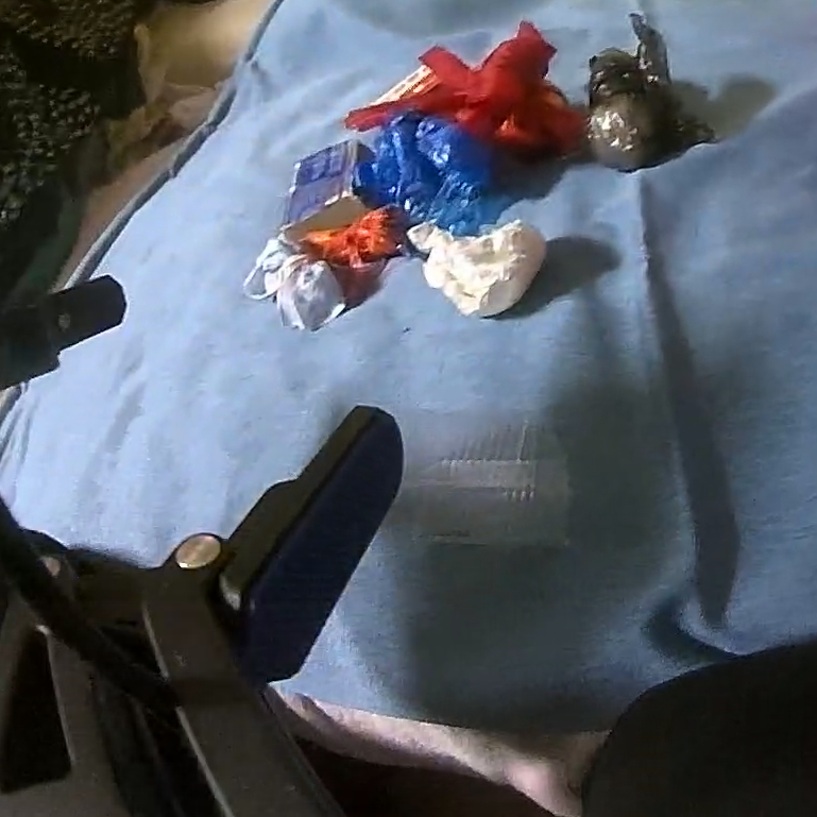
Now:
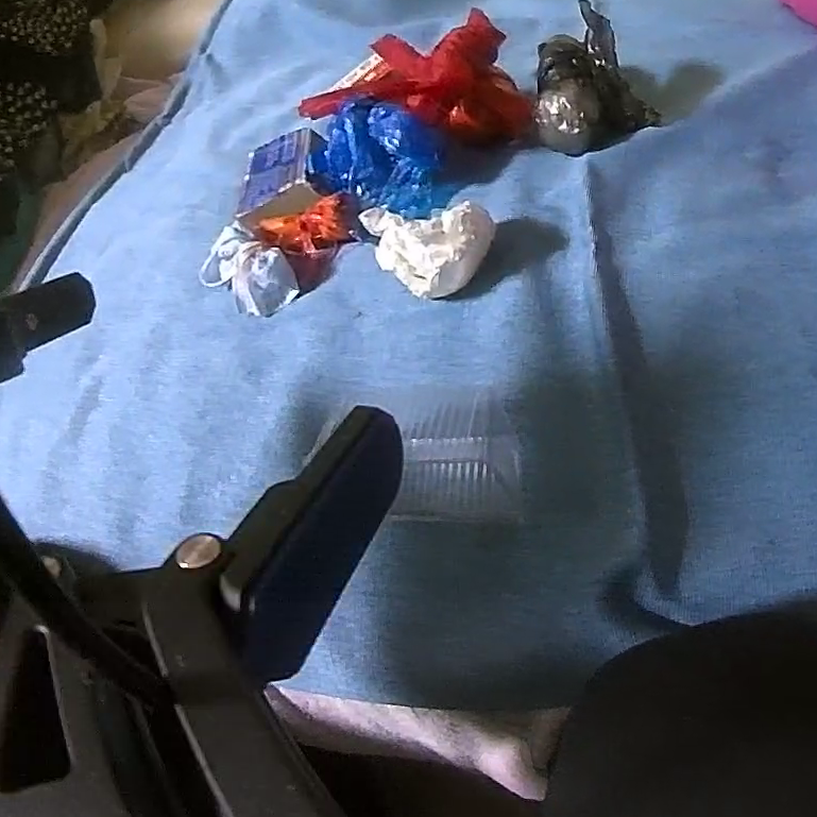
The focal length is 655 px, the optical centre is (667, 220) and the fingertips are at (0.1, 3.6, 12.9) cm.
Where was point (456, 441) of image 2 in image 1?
[504, 464]
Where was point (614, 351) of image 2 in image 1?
[665, 373]
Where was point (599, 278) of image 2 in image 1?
[652, 299]
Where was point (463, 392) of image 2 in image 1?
[511, 413]
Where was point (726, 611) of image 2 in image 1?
[771, 641]
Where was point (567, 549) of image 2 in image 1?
[612, 575]
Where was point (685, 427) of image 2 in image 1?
[737, 453]
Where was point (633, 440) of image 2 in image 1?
[683, 466]
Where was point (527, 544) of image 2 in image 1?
[571, 569]
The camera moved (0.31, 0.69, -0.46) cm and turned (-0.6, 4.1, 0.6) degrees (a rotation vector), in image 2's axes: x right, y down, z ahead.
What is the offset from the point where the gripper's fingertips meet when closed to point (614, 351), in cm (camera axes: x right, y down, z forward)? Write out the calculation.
Match in image 1: (665, 373)
Lens distortion: too large to triangulate
Estimated depth ≈ 30.4 cm
Right of the camera = (x - centre x) * depth / focal length = (614 - 667) * 30.4 / 655 = -2.5 cm
Down from the camera = (y - centre y) * depth / focal length = (351 - 220) * 30.4 / 655 = 6.1 cm
From the fingertips = (right, down, depth) - fingertips = (-2.5, 6.1, 30.4) - (0.1, 3.6, 12.9) = (-2.6, 2.5, 17.5) cm
Between the fingers? no
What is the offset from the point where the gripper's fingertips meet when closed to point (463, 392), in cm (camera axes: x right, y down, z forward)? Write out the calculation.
Match in image 1: (511, 413)
Lens distortion: small
Without the rotation = (511, 413) rotated by (0.6, -4.1, -0.6) degrees = (463, 411)
Parallax in y = 411 - 392 = 19 px
Pixels from centre = 411 - 220 = 191 px
Depth = (focal length * move down - pixels from centre * move ahead) / parallax = (655 * 0.69 - 191 * (-0.46)) / 19 = (451.95 - (-87.86)) / 19 = 539.81 / 19 = 28.4 cm
Right of the camera ≈ -9.4 cm
Down from the camera ≈ 7.9 cm
From the fingertips = (right, down, depth) - fingertips = (-9.4, 7.9, 28.4) - (0.1, 3.6, 12.9) = (-9.5, 4.3, 15.5) cm
Between the fingers? no
